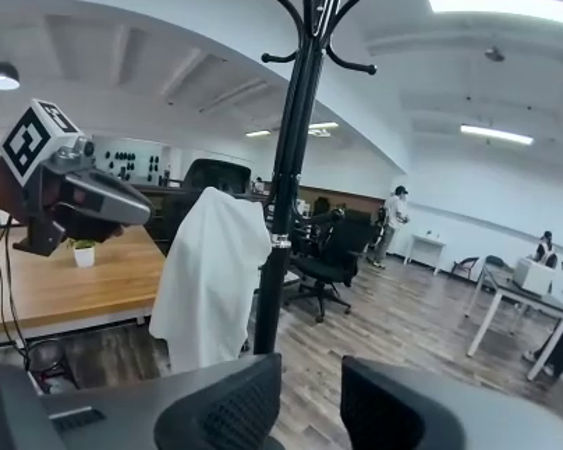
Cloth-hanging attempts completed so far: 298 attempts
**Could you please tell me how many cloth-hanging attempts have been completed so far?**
298 attempts

**Roughly how far is the coat stand at (289, 184) from the spot at pixel (429, 174) in the actual scene, in m?**
5.09m.

**What's the range from the camera to the coat stand at (289, 184), in m?**
0.38m.

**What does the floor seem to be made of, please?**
The floor seems to be made of wood or wood-look planks.

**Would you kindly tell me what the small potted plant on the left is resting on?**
The small potted plant is on the wooden table.

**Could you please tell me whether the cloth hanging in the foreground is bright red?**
No, the hanging cloth is white.

**Need depth of the spot at pixel (147, 355) from the camera. Report lengths in m.**
1.08m.

**Not the pixel distance, the real one: how far is the spot at pixel (144, 323) from the spot at pixel (204, 180), in m?**
1.22m.

